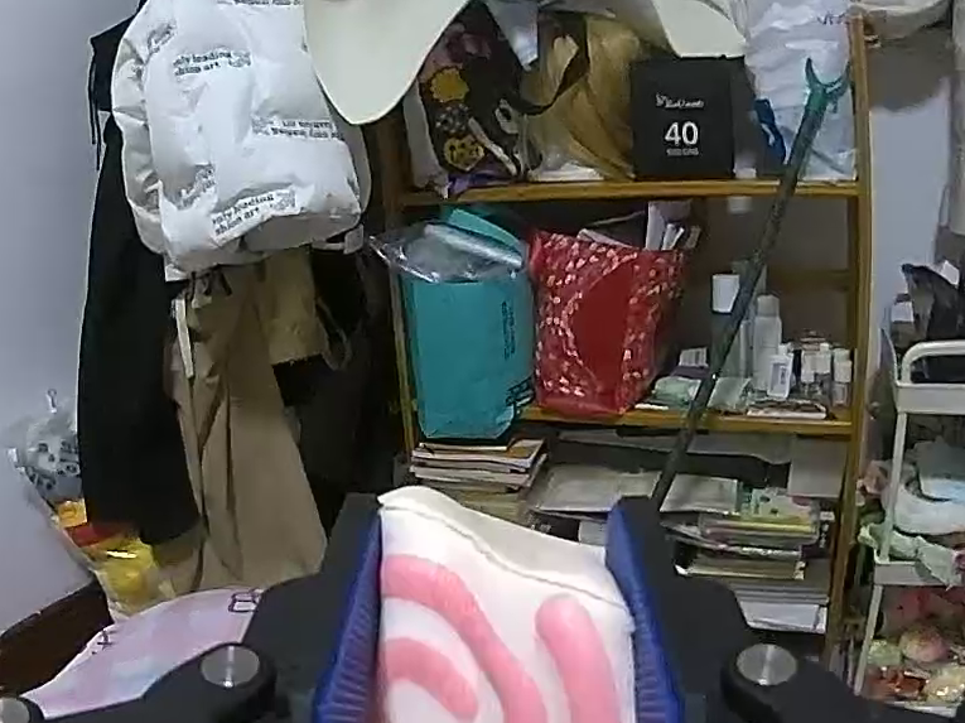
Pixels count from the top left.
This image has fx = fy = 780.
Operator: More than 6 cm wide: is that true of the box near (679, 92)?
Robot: yep
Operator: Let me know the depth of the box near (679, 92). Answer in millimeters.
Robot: That's 996 mm.
